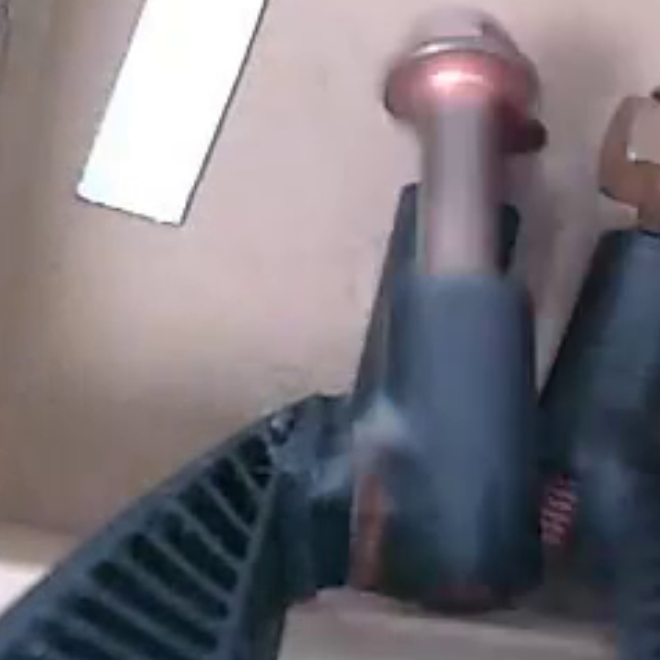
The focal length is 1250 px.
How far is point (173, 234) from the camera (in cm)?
19.3
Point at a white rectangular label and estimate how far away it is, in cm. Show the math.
Pixel: (187, 67)
Edge pixels: (128, 49), (234, 89)
Size in pixels = √((234 - 128)² + (89 - 49)²) = 113 px
Real size ≈ 1.9 cm
Distance = focal length × real size / size in pixels = 1250 × 1.9 / 113 = 21.0 cm
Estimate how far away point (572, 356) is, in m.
0.17
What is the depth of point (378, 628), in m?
0.12
